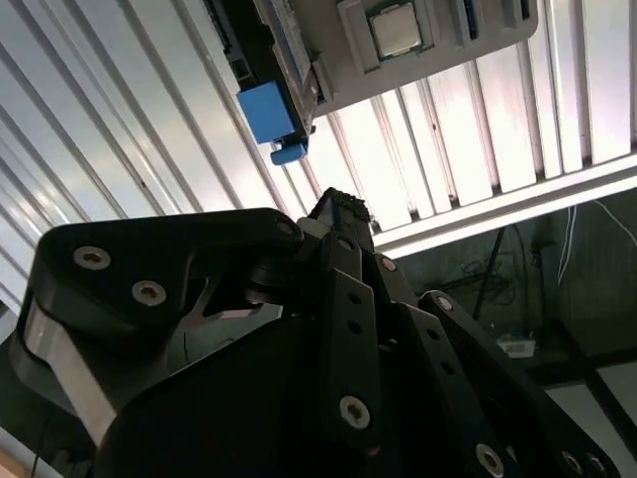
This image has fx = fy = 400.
| direct distance the disk located at (x=268, y=109)–the surface at (x=418, y=321) | 135 mm |
| depth of the surface at (x=554, y=100) | 337 mm |
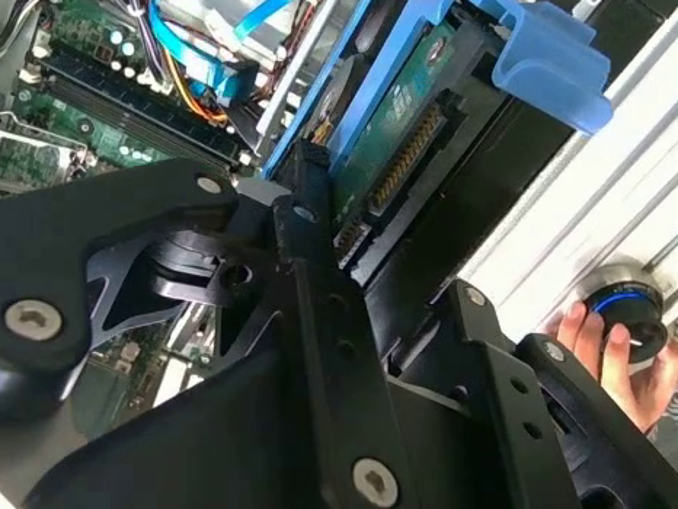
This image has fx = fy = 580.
| direct distance the surface at (x=131, y=26)–the blue-ringed button located at (x=624, y=301) | 402 mm |
| depth of the surface at (x=354, y=159) | 141 mm |
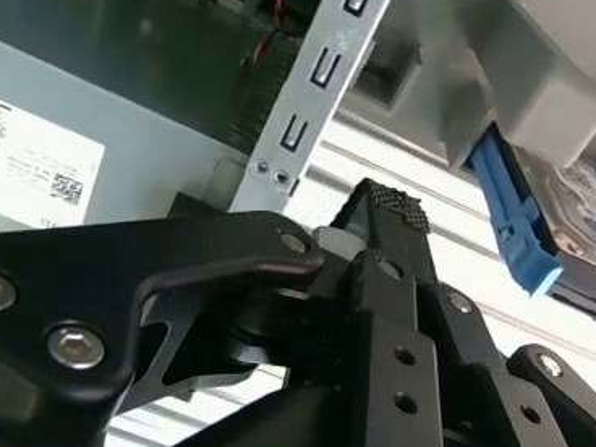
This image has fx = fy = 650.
| direct distance the surface at (x=428, y=276)–the surface at (x=135, y=193) | 128 mm |
| depth of the surface at (x=114, y=302) | 82 mm |
